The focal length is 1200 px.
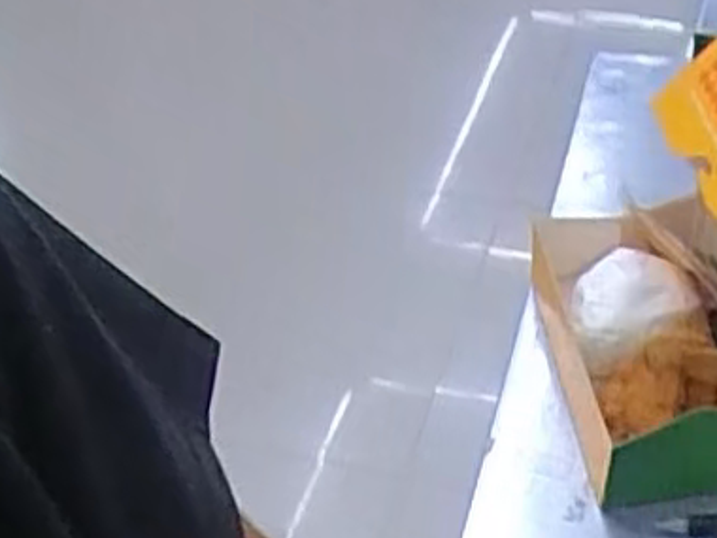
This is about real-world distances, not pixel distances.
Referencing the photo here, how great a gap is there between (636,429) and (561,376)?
6.4 centimetres

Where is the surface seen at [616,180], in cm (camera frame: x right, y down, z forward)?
(18.0, -6.2, 83.4)

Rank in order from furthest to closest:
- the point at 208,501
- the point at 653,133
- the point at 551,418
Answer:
the point at 653,133 > the point at 551,418 > the point at 208,501

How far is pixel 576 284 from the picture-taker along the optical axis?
0.672 metres

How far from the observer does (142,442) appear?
1.125 ft

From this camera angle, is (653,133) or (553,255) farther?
(653,133)

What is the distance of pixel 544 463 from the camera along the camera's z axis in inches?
25.34

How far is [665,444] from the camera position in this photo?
0.611 metres

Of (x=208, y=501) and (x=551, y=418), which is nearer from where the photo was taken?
(x=208, y=501)

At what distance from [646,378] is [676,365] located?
0.018 m

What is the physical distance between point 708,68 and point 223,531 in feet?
1.214

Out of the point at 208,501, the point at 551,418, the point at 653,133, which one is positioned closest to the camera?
the point at 208,501

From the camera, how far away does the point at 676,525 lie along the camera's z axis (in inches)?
24.02

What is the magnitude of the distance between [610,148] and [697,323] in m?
0.227

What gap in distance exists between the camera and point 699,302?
63.7 cm

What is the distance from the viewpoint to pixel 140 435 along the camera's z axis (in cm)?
34.3

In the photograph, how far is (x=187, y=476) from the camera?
363 mm

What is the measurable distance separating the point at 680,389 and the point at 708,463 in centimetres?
4.1

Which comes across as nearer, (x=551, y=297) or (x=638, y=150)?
(x=551, y=297)

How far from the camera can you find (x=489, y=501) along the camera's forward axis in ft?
2.071

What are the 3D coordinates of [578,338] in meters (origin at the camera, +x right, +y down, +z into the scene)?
(0.124, 0.039, 0.670)

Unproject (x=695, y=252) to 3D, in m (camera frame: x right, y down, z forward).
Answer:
(0.182, -0.009, 0.640)

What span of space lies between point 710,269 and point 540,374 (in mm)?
119
